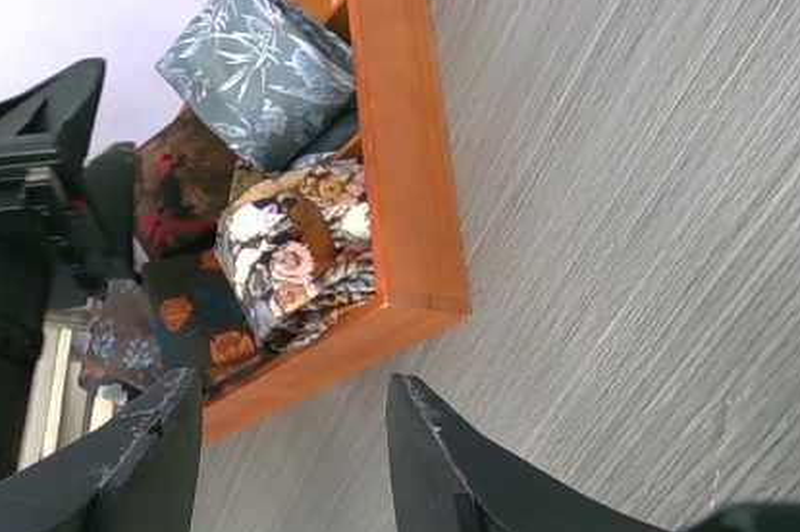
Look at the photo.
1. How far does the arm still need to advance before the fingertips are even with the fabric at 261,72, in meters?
The approach depth from the fingertips to the fabric at 261,72 is about 0.243 m.
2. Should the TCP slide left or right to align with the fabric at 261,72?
Relative to the gripper, the fabric at 261,72 is on the left.
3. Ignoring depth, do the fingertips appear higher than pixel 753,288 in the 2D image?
No.
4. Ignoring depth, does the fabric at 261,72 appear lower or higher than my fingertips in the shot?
The fabric at 261,72 is higher in the shot.
